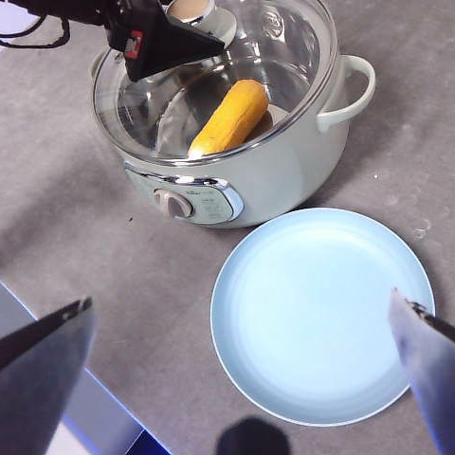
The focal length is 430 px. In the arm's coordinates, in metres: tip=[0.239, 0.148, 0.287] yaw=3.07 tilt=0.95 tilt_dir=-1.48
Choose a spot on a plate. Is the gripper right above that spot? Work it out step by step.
Plate: at (313, 338)
Spot straight below the gripper: (312, 426)
Offset right in the picture ≈ 0.007 m
Offset up in the picture ≈ 0.071 m
Picture right, in the arm's axes = (cos(yaw), sin(yaw)) = (cos(3.07), sin(3.07)) = (-0.997, 0.072)
Picture up, in the arm's axes = (-sin(yaw), cos(yaw)) = (-0.072, -0.997)
Move = offset right * picture right + offset up * picture up = 0.007 * (-0.997, 0.072) + 0.071 * (-0.072, -0.997) = (-0.012, -0.070) m
Goal = tip + move = (0.239, 0.148) + (-0.012, -0.070) = (0.227, 0.078) m
Length of the move = sqrt((-0.012)^2 + (-0.070)^2) = 0.071 m
Lined up (within 0.02 m)? 0.071 >= 0.02, so no
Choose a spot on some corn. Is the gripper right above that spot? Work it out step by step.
Corn: at (244, 104)
Spot straight below the gripper: (312, 426)
Offset right in the picture ≈ -0.042 m
Offset up in the picture ≈ 0.291 m
Picture right, in the arm's axes = (cos(yaw), sin(yaw)) = (cos(3.07), sin(3.07)) = (-0.997, 0.072)
Picture up, in the arm's axes = (-sin(yaw), cos(yaw)) = (-0.072, -0.997)
Move = offset right * picture right + offset up * picture up = -0.042 * (-0.997, 0.072) + 0.291 * (-0.072, -0.997) = (0.021, -0.293) m
Goal = tip + move = (0.239, 0.148) + (0.021, -0.293) = (0.260, -0.145) m
Length of the move = sqrt(0.021^2 + (-0.293)^2) = 0.294 m
Lined up (within 0.02 m)? 0.294 >= 0.02, so no
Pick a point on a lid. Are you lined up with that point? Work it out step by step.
Lid: at (282, 47)
Spot straight below the gripper: (312, 426)
Offset right in the picture ≈ 0.000 m
Offset up in the picture ≈ 0.371 m
Picture right, in the arm's axes = (cos(yaw), sin(yaw)) = (cos(3.07), sin(3.07)) = (-0.997, 0.072)
Picture up, in the arm's axes = (-sin(yaw), cos(yaw)) = (-0.072, -0.997)
Move = offset right * picture right + offset up * picture up = 0.000 * (-0.997, 0.072) + 0.371 * (-0.072, -0.997) = (-0.027, -0.370) m
Goal = tip + move = (0.239, 0.148) + (-0.027, -0.370) = (0.212, -0.222) m
Length of the move = sqrt((-0.027)^2 + (-0.370)^2) = 0.371 m
Lined up (within 0.02 m)? 0.371 >= 0.02, so no
